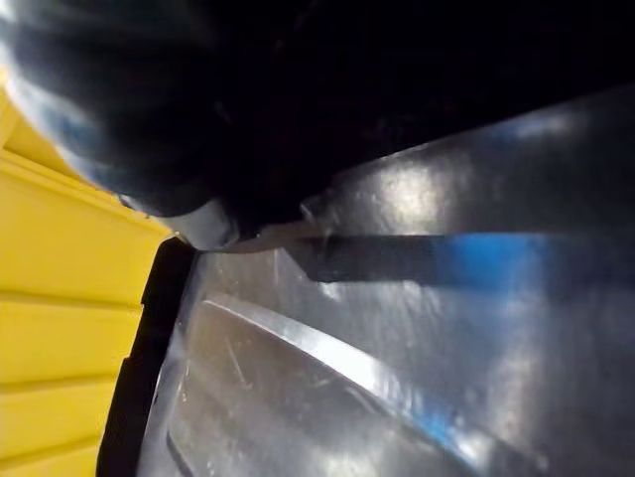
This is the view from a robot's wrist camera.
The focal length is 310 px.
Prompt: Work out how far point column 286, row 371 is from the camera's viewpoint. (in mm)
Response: approx. 143 millimetres

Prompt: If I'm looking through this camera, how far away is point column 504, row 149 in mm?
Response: approx. 95 millimetres

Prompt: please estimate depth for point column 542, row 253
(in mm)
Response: approx. 76 millimetres

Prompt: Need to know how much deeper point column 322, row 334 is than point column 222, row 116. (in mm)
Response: approx. 29 millimetres

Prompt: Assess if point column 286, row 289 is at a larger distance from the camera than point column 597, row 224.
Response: yes

